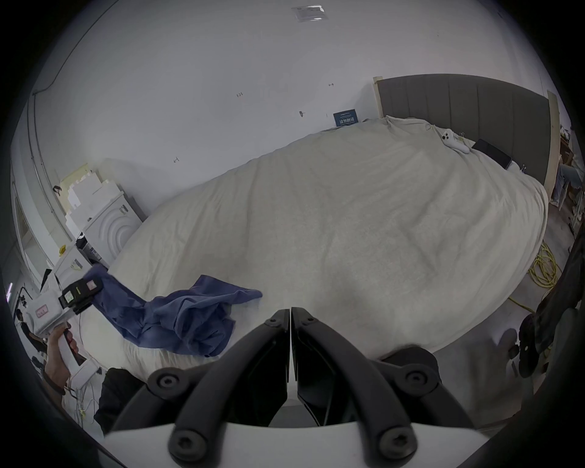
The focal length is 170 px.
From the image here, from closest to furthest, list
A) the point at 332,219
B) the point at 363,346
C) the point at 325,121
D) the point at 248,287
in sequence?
the point at 363,346 < the point at 248,287 < the point at 332,219 < the point at 325,121

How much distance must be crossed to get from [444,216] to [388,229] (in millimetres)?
127

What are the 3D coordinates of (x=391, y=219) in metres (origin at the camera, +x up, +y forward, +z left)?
(0.028, 0.292, -0.186)

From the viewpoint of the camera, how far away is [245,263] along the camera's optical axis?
0.337 metres

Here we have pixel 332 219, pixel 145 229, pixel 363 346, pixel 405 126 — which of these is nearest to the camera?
pixel 363 346

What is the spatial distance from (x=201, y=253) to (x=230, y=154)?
3.166 ft

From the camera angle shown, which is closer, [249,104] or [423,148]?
[423,148]

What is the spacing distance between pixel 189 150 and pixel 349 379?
1.434 m

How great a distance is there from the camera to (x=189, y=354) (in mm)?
214

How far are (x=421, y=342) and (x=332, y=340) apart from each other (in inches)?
6.84

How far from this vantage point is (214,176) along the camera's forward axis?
1.194 metres

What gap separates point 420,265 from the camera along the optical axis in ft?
0.687

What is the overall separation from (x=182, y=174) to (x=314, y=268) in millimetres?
1350

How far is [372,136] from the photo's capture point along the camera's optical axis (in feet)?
2.142

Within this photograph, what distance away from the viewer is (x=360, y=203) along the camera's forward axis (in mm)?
356

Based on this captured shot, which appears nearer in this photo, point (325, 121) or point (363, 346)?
point (363, 346)

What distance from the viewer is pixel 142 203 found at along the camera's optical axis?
1.202m

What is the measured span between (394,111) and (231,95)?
1.069 m

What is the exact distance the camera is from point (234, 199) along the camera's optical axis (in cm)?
59.2

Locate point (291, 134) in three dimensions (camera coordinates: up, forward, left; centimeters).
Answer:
(70.3, 109.2, 1.1)

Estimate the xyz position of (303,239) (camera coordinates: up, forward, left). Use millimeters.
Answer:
(-10, 331, -20)

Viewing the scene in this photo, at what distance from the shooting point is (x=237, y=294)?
23.9 cm

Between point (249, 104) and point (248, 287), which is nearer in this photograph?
point (248, 287)
